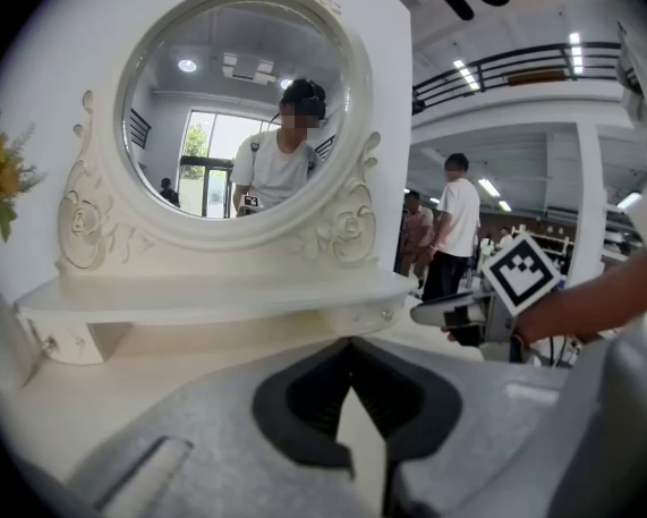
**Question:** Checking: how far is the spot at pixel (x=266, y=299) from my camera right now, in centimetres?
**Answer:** About 22.6 cm from the camera.

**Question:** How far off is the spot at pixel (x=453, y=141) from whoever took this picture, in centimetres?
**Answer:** Somewhere near 178.0 cm.

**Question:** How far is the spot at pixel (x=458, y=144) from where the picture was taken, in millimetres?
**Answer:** Estimated at 1845 mm.

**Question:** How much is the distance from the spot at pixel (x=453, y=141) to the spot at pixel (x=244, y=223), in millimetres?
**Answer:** approx 3039 mm

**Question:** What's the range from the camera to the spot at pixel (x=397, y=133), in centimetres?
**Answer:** I'd estimate 39.8 cm.

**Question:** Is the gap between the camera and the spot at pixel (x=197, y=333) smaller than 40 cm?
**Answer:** yep

